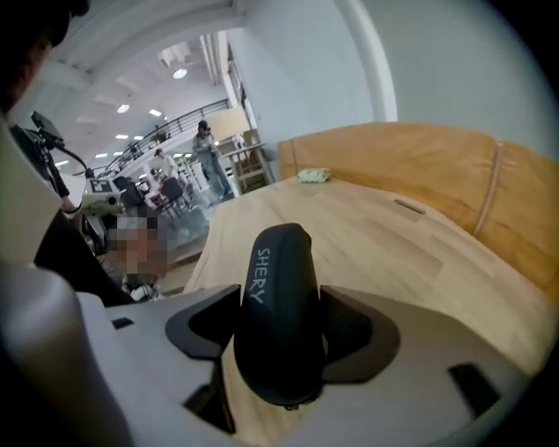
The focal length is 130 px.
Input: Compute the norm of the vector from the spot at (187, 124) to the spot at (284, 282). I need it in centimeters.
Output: 609.9
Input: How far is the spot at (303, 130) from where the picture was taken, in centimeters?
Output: 87.9
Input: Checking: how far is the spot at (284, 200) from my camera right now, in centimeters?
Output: 58.8
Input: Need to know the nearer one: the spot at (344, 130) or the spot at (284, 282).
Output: spot at (284, 282)
